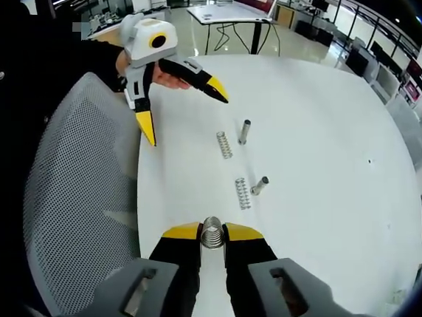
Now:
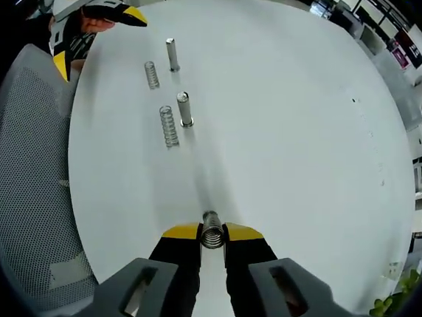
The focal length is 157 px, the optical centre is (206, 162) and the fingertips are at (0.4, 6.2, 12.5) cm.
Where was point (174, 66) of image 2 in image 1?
[242, 140]
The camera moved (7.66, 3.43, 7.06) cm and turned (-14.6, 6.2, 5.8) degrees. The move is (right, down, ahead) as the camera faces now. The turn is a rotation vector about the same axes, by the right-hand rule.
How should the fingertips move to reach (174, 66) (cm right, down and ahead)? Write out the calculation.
Same point in image 1: (242, 140)
Lens distortion: too large to triangulate
Estimated depth ≈ 21.1 cm
Right of the camera ≈ -5.0 cm
Down from the camera ≈ -15.0 cm
From the fingertips = (right, down, depth) − fingertips = (-5.0, -15.0, 21.1) − (0.4, 6.2, 12.5) = (-5.4, -21.2, 8.6) cm
If I closed now, would that point be between the fingertips? no
